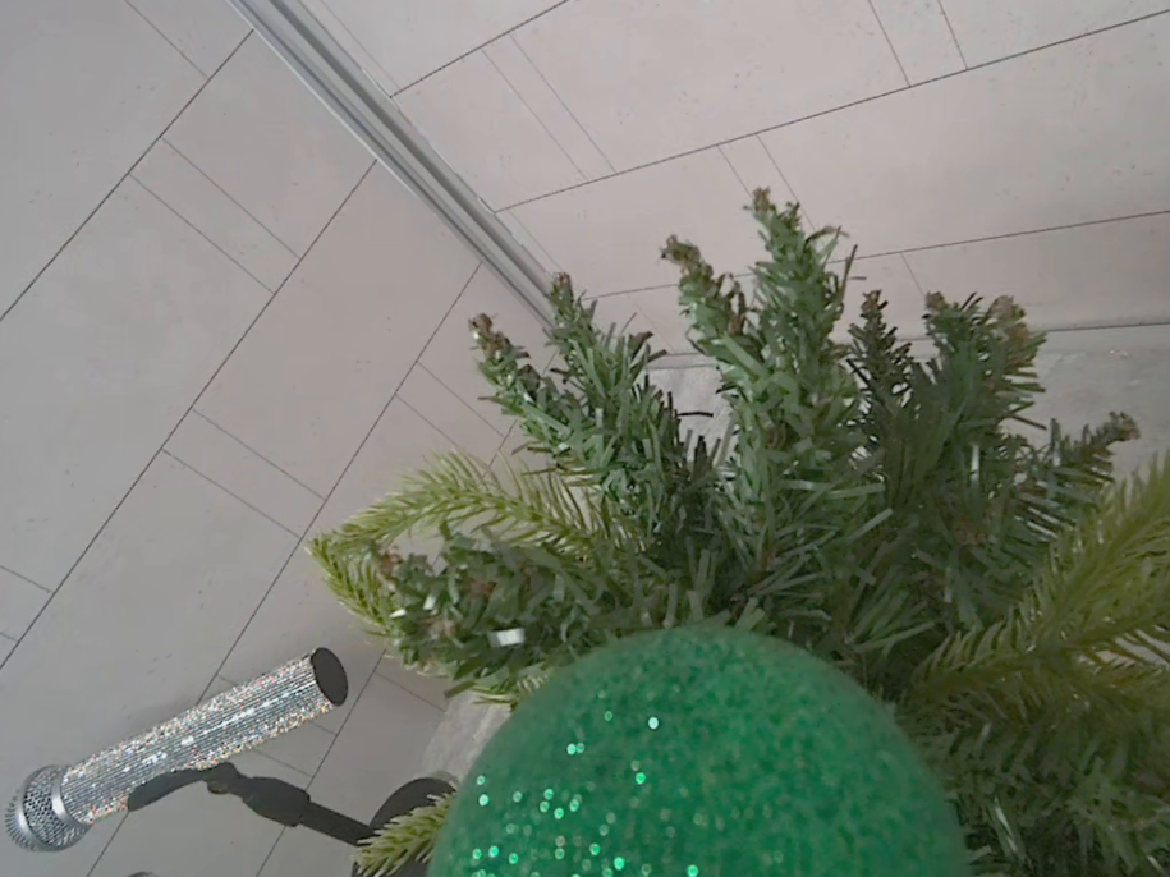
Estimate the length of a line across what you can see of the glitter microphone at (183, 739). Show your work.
True span ≈ 24.3 cm
Edges: (9, 831), (336, 659)
Span in the image = √((336 − 9)² + (831 − 659)²) = 369 px
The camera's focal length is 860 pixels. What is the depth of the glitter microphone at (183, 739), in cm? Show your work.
Distance = focal length × true span ÷ span in the image = 860 × 24.3 ÷ 369 = 56.6 cm
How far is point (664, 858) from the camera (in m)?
0.072
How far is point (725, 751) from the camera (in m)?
0.077
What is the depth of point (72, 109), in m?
0.635
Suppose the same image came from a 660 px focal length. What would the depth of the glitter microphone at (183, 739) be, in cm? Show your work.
Distance = focal length × true span ÷ span in the image = 660 × 24.3 ÷ 369 = 43.5 cm
